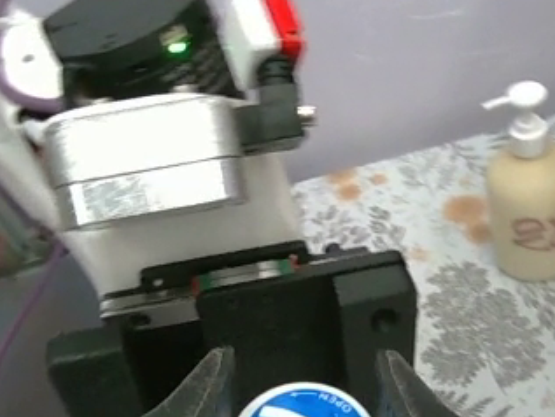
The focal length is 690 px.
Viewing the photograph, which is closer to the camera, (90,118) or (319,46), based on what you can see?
(90,118)

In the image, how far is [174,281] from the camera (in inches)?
7.91

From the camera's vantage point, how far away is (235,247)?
201 millimetres

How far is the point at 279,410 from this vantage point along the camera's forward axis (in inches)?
5.08

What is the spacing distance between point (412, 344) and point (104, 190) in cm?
9.5

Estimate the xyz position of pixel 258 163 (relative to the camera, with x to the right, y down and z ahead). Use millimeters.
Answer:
(-5, -11, 182)

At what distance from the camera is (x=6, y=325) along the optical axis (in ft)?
2.693

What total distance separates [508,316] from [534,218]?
0.098 metres

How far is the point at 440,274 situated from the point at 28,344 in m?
0.466

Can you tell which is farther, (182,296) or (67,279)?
(67,279)

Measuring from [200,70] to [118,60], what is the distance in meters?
0.026

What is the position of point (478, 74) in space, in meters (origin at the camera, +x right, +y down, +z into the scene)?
(0.234, -0.154, 0.804)

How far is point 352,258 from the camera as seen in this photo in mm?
195

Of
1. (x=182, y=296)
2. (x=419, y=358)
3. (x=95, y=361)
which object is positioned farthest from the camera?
(x=419, y=358)

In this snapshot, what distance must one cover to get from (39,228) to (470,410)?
0.599 meters

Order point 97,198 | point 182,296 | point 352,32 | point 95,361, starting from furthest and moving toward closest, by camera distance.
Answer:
1. point 352,32
2. point 182,296
3. point 95,361
4. point 97,198

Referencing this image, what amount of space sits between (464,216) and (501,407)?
0.235m

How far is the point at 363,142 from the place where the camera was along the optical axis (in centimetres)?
85.7

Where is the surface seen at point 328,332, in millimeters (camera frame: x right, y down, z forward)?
(15, 37, 204)

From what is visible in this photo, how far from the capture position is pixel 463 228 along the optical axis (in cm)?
71.1

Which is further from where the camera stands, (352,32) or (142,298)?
(352,32)

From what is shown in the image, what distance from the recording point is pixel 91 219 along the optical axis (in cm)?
15.0

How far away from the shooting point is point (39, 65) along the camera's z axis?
359mm
